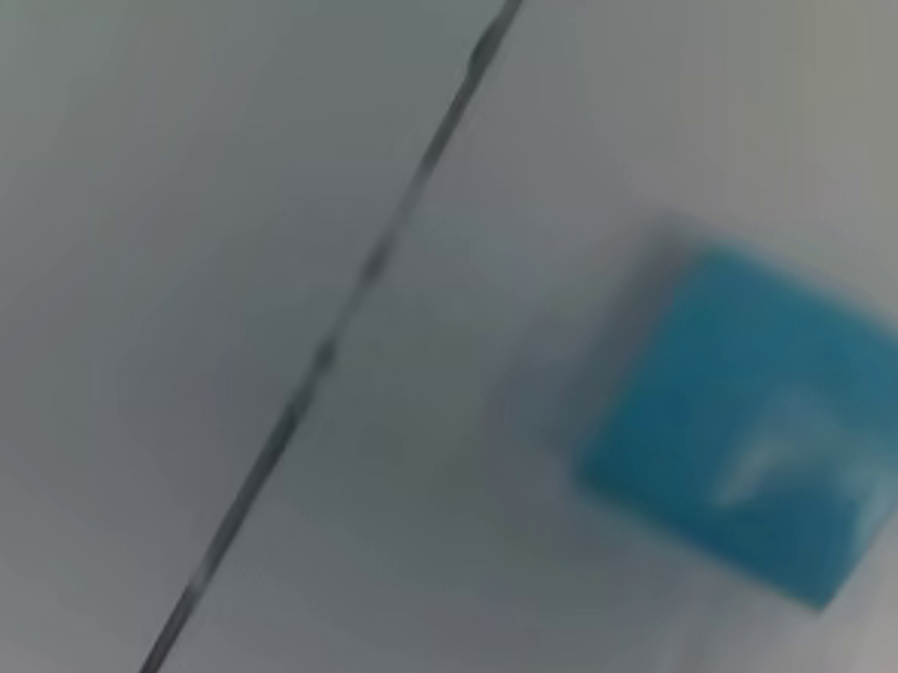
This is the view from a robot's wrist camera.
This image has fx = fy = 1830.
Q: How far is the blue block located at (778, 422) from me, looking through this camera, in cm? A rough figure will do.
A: roughly 25 cm
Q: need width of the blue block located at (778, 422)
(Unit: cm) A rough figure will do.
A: roughly 4 cm
